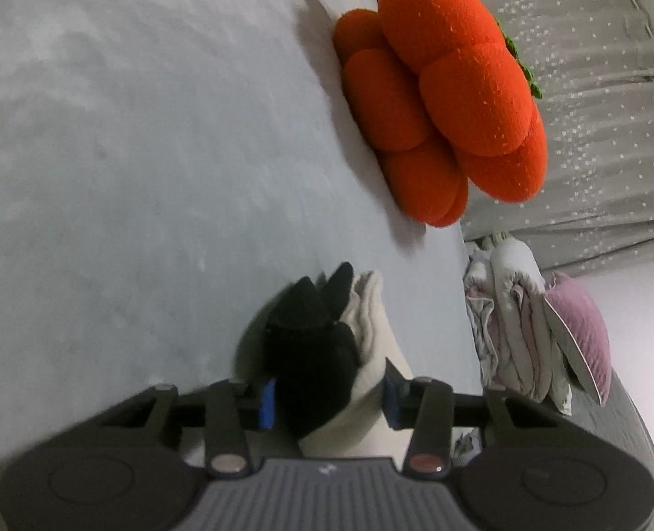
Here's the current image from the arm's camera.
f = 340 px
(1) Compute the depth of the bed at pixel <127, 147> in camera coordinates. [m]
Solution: 0.099 metres
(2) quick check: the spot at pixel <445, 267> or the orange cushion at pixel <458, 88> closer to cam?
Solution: The orange cushion at pixel <458, 88>
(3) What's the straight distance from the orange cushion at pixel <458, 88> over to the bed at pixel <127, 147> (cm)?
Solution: 30.4 centimetres
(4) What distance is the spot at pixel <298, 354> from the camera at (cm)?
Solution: 12.8 centimetres
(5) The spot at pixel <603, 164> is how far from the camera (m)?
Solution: 1.737 metres
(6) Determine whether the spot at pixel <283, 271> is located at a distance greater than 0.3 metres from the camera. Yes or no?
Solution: No
